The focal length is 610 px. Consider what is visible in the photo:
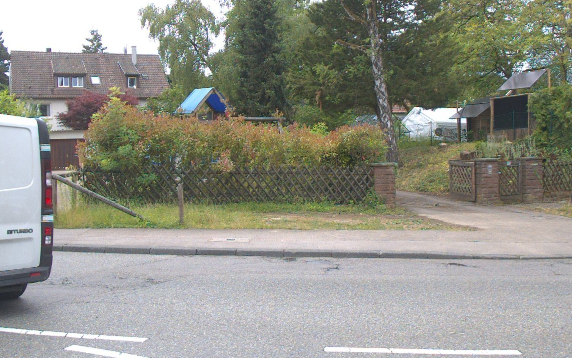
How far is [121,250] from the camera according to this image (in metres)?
10.3

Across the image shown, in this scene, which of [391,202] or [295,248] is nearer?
[295,248]

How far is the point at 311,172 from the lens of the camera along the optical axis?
1570 cm

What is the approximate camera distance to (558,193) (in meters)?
18.4

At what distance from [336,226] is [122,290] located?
6.16m

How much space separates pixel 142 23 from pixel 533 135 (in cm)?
2629

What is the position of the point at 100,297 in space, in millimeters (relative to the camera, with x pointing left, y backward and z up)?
(2143, -7115, -1293)

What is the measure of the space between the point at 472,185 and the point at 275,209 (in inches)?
242

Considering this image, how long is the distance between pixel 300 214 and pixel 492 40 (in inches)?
770

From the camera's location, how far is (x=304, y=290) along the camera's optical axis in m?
7.43

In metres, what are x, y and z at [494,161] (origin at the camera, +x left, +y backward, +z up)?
(-5.87, -17.31, 0.48)

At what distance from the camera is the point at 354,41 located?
23333 millimetres

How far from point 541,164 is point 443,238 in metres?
8.27

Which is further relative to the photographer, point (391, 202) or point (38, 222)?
point (391, 202)

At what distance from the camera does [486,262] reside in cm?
978

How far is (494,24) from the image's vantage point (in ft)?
88.7

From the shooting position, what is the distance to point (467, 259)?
998 cm

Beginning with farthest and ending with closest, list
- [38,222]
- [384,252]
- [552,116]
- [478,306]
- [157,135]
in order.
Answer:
[552,116]
[157,135]
[384,252]
[478,306]
[38,222]

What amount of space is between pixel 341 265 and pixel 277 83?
2858 cm

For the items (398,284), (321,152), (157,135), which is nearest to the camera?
(398,284)

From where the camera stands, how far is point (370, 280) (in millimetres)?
8089

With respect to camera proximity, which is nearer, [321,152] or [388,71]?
[321,152]

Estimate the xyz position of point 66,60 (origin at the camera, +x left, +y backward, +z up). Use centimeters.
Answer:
(2238, -6197, 1147)
